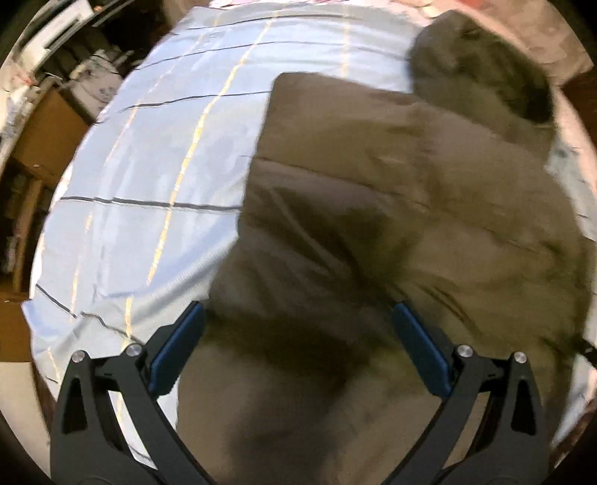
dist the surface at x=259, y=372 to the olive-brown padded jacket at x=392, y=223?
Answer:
Roughly 13.2 centimeters.
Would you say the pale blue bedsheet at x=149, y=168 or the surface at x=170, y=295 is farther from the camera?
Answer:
The pale blue bedsheet at x=149, y=168 is the more distant one.
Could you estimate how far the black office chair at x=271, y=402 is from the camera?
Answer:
No black office chair in view, so I can't say.
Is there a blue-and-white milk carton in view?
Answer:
No.
